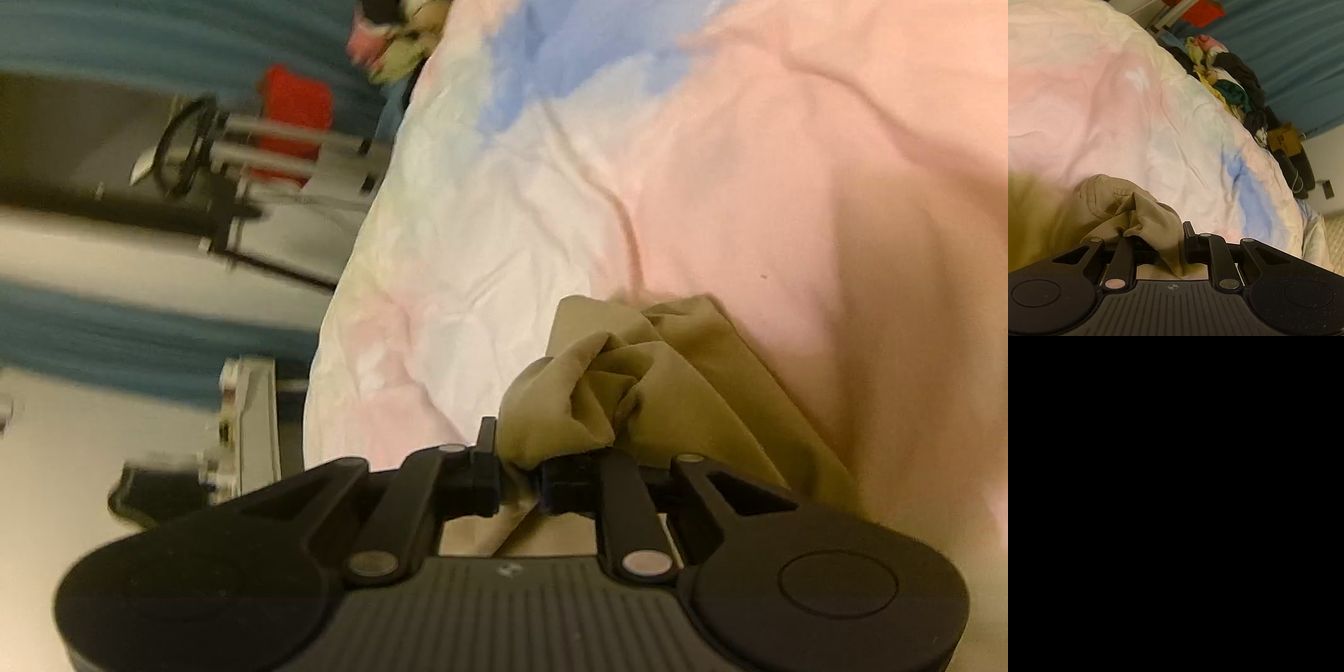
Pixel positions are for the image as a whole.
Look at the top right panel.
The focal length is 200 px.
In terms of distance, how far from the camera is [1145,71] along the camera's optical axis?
31.7 cm

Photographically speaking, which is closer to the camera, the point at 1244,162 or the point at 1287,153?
the point at 1244,162

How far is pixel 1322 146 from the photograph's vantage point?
161.1 centimetres

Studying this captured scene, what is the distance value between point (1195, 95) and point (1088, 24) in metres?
0.312

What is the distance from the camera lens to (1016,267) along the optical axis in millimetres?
104

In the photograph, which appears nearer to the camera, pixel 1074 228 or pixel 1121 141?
pixel 1074 228

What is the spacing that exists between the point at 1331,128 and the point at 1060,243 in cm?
232.6

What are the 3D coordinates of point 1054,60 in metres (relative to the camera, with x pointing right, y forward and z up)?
(-0.164, 0.199, 0.151)

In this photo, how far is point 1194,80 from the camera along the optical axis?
0.515 m

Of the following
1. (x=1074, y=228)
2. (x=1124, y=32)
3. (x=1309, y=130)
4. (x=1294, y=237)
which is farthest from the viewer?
(x=1309, y=130)

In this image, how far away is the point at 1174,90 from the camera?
410 mm

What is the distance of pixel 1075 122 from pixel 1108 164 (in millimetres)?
66

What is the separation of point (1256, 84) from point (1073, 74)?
3.887 ft

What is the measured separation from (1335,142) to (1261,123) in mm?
1074

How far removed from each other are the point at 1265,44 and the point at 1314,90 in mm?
637

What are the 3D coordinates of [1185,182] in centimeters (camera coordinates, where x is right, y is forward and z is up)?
(1.4, 30.4, -2.3)

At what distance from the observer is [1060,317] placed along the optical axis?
0.037m

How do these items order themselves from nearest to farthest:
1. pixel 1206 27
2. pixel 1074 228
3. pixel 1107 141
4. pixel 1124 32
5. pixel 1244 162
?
pixel 1074 228 < pixel 1107 141 < pixel 1124 32 < pixel 1244 162 < pixel 1206 27

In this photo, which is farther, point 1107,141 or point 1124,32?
point 1124,32

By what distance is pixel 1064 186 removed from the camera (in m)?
0.166

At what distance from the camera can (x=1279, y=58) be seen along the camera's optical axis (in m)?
1.215

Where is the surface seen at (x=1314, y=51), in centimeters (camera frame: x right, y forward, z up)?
(111.7, 106.2, 96.4)

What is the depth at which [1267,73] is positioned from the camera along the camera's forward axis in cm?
134.6
